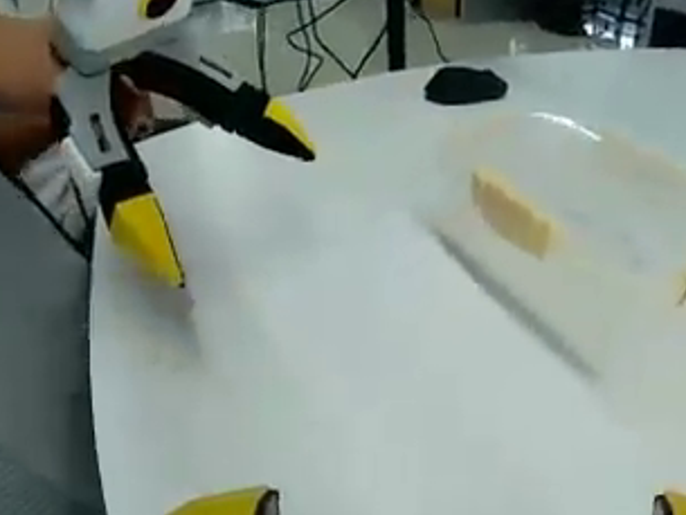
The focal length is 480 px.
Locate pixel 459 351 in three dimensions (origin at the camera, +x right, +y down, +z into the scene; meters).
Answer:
(0.060, 0.050, 0.240)

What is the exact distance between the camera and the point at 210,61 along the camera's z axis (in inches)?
11.08

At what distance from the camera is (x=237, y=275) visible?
0.315 m

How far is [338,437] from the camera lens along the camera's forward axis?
0.210m

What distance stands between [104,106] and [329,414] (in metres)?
0.196

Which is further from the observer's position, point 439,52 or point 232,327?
point 439,52

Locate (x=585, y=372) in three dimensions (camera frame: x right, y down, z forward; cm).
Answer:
(12.2, 6.0, 21.5)

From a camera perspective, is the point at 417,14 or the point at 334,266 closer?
the point at 334,266

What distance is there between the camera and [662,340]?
219 mm

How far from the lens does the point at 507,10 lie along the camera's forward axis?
4130 millimetres

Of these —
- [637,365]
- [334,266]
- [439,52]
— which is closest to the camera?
[637,365]

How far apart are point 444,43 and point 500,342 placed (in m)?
3.775

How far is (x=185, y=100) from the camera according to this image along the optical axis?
28.7cm

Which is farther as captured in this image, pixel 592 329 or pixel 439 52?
pixel 439 52

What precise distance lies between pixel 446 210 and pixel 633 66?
0.579 meters

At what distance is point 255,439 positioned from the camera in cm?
21.4

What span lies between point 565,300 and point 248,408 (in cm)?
18.8

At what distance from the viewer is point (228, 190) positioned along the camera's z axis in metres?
0.410

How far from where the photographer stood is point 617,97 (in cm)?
51.9

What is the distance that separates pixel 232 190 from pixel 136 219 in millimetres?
201

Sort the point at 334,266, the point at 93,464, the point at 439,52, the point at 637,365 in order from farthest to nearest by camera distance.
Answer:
the point at 439,52 → the point at 334,266 → the point at 93,464 → the point at 637,365

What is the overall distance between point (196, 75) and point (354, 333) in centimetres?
18.5

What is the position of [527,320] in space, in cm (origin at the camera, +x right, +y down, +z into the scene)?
(10.2, 3.6, 24.8)
